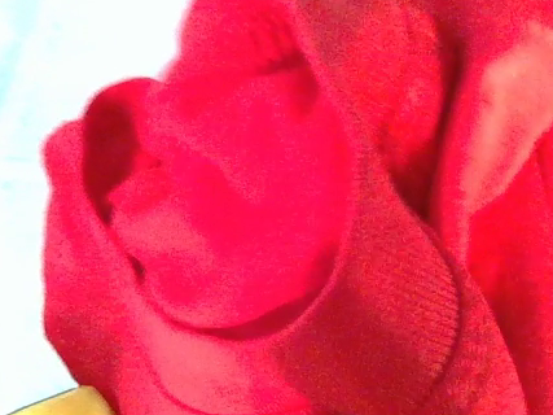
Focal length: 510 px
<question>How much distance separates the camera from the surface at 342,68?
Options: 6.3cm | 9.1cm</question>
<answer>9.1cm</answer>
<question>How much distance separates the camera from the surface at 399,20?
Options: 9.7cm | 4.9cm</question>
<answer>9.7cm</answer>
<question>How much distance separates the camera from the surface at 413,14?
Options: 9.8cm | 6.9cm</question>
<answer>9.8cm</answer>
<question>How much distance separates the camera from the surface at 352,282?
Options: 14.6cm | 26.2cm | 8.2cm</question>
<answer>8.2cm</answer>
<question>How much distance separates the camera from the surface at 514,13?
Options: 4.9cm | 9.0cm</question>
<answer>9.0cm</answer>
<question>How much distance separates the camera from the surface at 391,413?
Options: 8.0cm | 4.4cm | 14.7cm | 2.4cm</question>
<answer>8.0cm</answer>
